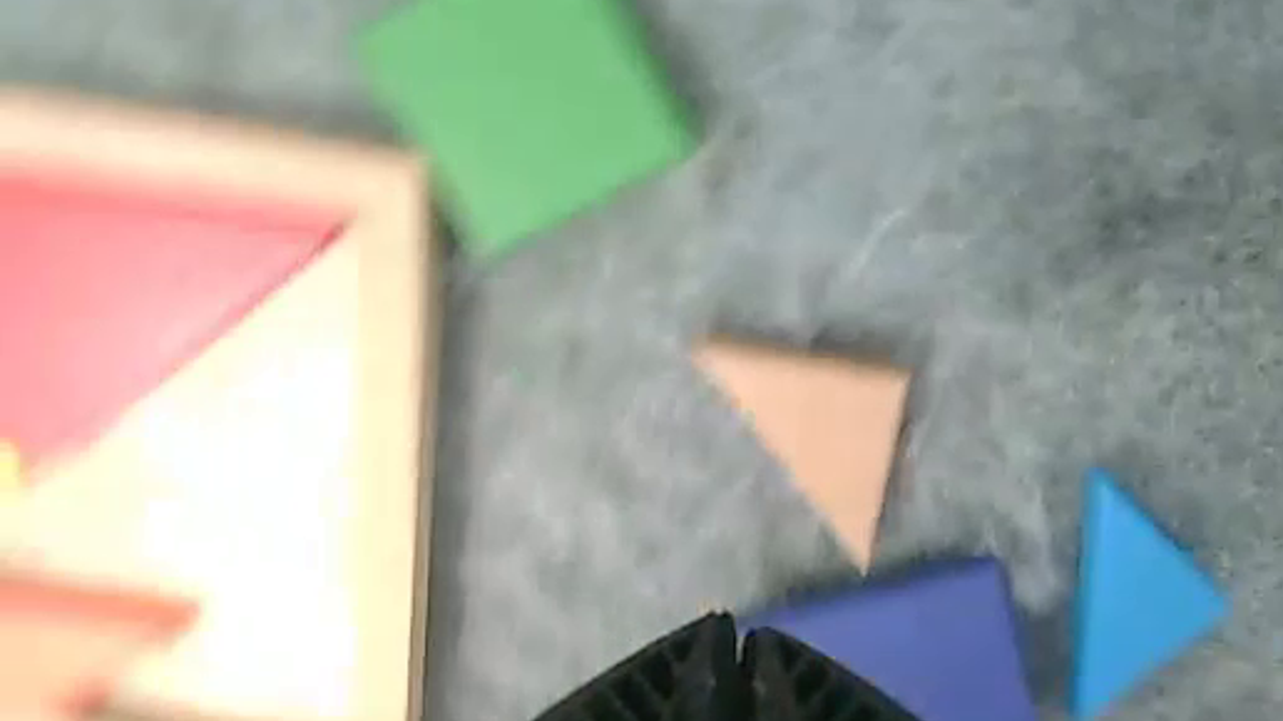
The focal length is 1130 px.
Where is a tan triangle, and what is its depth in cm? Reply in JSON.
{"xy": [816, 423], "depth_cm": 18.2}
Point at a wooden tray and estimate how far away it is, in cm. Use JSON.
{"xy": [394, 456], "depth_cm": 18.1}
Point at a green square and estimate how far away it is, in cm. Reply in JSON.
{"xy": [523, 80], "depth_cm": 15.7}
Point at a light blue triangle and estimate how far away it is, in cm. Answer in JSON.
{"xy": [1132, 590], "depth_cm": 18.8}
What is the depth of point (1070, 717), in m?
0.209
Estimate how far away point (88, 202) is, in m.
0.165
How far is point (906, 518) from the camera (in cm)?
19.3
